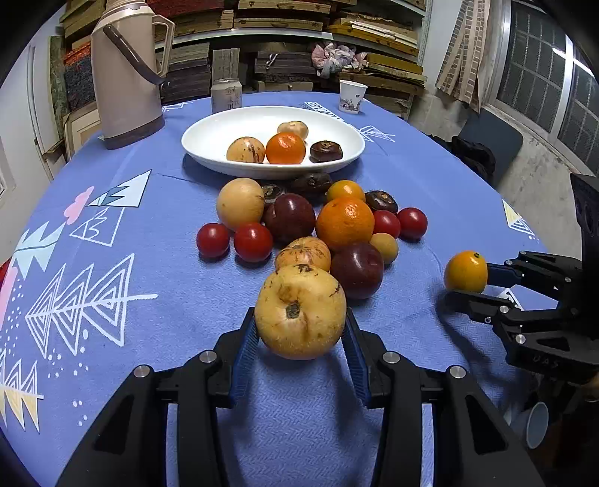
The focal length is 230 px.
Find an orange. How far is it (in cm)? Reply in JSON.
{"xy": [346, 220], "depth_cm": 16.5}
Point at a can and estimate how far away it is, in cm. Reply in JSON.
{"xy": [225, 92], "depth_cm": 34.8}
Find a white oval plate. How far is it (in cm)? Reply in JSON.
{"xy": [206, 141], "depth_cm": 29.4}
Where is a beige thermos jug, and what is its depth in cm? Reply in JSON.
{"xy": [134, 93], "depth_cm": 27.8}
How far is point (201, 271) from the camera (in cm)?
16.9
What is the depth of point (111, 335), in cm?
12.1
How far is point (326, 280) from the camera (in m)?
0.101
